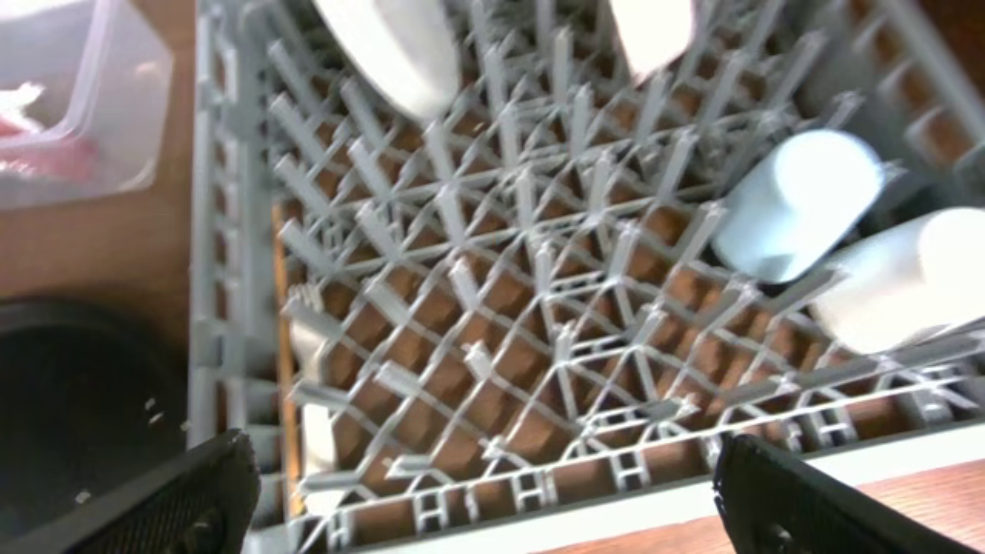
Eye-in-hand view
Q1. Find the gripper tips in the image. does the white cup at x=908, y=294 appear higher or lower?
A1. Higher.

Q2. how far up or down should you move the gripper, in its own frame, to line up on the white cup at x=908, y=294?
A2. 5.4cm down.

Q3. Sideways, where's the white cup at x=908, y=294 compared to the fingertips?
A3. 23.6cm right.

